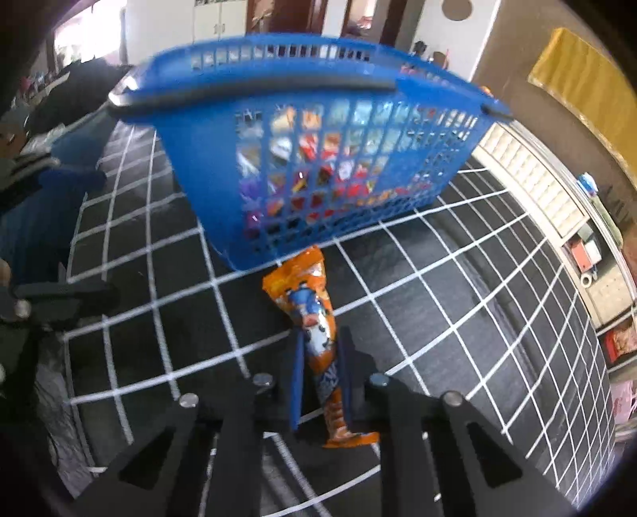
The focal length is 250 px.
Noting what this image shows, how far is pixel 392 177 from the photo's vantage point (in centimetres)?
14.4

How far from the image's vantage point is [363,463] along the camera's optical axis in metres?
0.11

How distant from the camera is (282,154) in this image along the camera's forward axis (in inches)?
3.55

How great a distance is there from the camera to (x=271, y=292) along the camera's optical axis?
12.6 cm

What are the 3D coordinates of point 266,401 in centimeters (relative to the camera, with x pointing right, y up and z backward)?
(-1.8, -4.3, -7.1)

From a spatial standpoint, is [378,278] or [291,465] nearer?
[291,465]

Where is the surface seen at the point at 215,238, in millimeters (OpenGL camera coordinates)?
(-56, 17, -123)

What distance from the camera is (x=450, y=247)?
0.20 m

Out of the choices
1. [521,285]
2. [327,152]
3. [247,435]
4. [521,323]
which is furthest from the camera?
[521,285]

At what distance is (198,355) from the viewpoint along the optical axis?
0.13 meters

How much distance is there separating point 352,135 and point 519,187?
1535mm

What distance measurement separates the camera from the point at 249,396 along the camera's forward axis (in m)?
0.07

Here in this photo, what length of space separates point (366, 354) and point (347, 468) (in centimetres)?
7.8

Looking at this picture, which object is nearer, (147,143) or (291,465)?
(291,465)

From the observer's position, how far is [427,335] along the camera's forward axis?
0.15 meters

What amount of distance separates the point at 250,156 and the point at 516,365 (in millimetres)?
241

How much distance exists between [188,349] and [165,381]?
0.03m

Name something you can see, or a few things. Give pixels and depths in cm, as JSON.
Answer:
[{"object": "orange snack packet", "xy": [309, 314], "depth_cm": 11.2}, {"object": "blue basket", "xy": [319, 159], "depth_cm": 10.1}]
